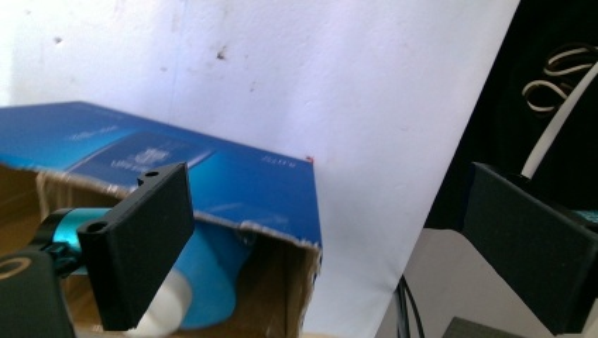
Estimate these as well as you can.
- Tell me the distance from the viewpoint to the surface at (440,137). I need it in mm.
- 318 mm
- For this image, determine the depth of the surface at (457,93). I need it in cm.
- 30.5 cm
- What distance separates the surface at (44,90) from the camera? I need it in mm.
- 298 mm
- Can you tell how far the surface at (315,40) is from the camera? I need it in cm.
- 28.9 cm
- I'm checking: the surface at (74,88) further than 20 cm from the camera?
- yes
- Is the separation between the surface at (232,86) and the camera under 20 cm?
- no
